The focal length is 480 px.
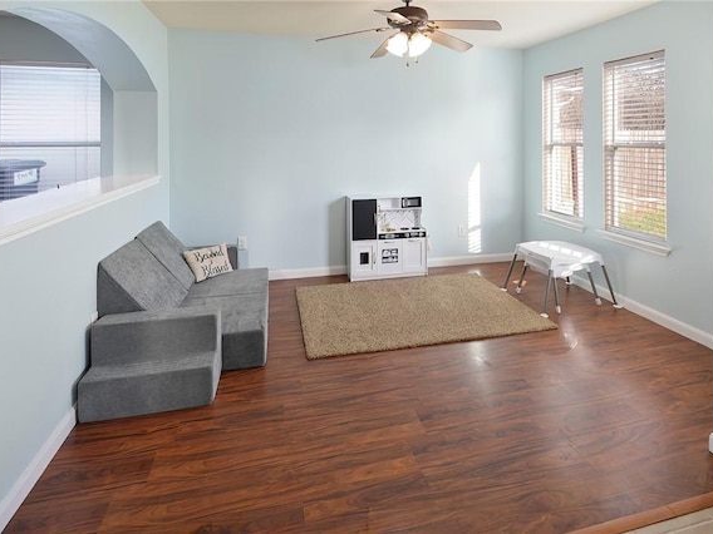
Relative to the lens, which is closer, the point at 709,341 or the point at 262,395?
the point at 262,395

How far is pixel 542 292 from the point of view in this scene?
15.0ft

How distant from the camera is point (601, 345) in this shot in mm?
3325

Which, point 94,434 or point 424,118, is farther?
point 424,118

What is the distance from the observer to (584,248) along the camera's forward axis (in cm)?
427

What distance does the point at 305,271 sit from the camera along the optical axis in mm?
5343

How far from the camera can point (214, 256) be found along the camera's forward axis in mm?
4230

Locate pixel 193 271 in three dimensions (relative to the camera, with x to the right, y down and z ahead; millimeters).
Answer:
(-1343, 36, 4021)

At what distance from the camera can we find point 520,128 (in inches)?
224

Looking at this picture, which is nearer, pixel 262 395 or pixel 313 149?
pixel 262 395

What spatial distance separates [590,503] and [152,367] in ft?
7.04

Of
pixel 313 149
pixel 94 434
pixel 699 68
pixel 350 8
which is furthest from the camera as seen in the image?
pixel 313 149

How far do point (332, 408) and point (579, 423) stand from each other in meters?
1.26

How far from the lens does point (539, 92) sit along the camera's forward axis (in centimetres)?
528

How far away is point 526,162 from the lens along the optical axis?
5.68 metres

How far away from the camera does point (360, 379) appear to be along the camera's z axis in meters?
2.92

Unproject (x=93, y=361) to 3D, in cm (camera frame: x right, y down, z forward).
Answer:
(-141, 51, 263)

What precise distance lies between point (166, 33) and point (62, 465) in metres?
4.03

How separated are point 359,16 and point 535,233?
307 centimetres

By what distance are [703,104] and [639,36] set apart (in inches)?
36.4

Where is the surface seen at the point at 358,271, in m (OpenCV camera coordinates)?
(0.02, 0.05, 5.13)

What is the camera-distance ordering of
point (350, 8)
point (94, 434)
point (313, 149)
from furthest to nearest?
point (313, 149)
point (350, 8)
point (94, 434)

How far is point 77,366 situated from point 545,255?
3492 mm
